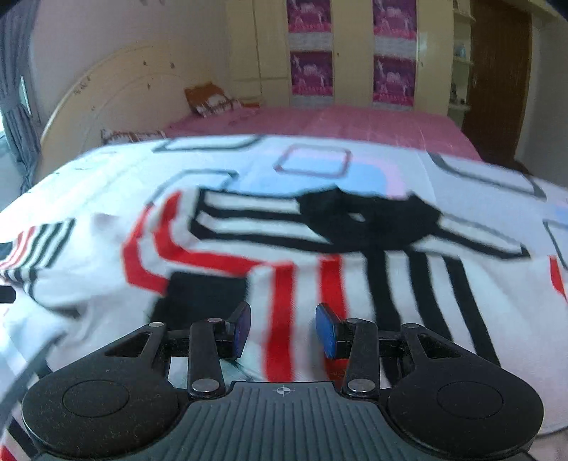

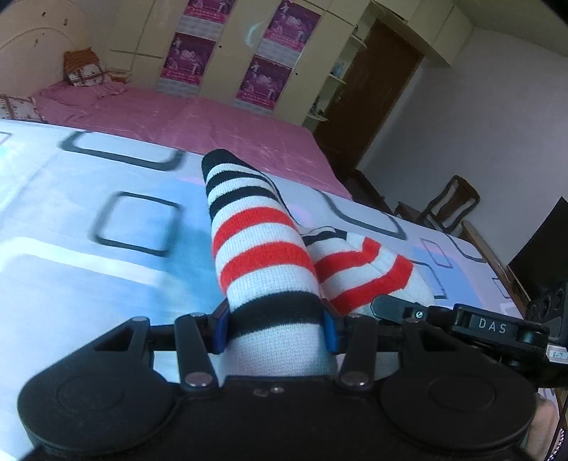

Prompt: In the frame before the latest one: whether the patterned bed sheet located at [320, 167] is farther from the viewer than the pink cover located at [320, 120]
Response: no

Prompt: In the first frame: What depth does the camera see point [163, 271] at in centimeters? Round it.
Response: 21 cm

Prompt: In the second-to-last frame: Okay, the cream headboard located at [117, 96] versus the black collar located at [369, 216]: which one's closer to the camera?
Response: the black collar

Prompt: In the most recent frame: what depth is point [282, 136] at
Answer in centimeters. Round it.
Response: 159 cm

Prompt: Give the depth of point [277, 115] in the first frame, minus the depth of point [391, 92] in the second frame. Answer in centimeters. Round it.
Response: -106 cm

